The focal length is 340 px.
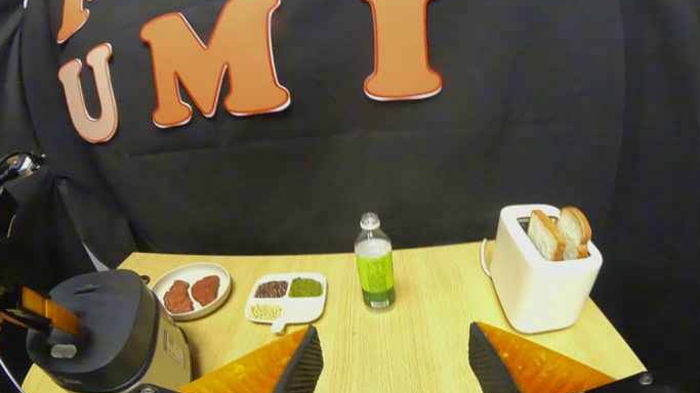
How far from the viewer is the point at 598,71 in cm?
53.6

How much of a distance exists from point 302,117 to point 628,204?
812 mm

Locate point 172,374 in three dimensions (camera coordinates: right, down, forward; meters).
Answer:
(-0.251, 0.275, 0.335)

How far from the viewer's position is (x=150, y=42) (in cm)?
60.1

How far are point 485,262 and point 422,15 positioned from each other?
1.956 feet

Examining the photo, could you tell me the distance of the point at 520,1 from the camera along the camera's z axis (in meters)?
0.51

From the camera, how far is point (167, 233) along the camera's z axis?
0.86 meters

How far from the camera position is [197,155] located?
73.2 cm

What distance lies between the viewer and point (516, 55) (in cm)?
56.2

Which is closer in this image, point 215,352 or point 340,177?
point 215,352

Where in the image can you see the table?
(405, 332)

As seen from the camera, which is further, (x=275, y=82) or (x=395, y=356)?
(x=275, y=82)

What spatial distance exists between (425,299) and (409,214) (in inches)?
9.76

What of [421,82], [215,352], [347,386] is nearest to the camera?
[347,386]

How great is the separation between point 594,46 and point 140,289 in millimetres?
1004

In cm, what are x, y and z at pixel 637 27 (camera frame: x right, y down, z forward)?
(63.6, -43.6, 41.7)

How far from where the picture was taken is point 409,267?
26.51 inches

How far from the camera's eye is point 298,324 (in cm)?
54.6
